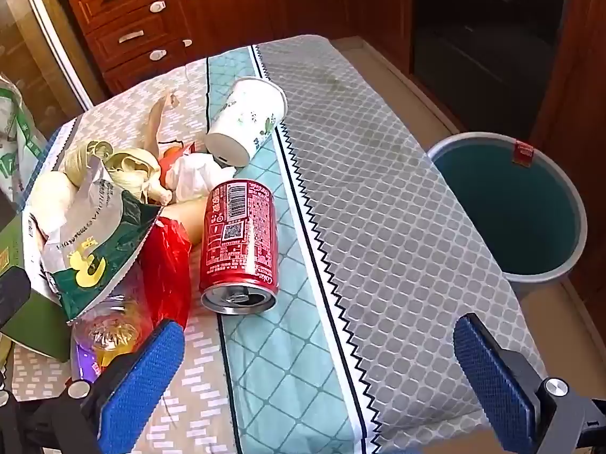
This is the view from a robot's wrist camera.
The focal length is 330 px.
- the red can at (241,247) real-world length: 10 cm.
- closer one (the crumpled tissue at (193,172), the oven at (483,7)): The crumpled tissue.
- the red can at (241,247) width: 6 cm.
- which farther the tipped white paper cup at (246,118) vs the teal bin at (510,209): The teal bin.
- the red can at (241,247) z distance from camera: 21 cm.
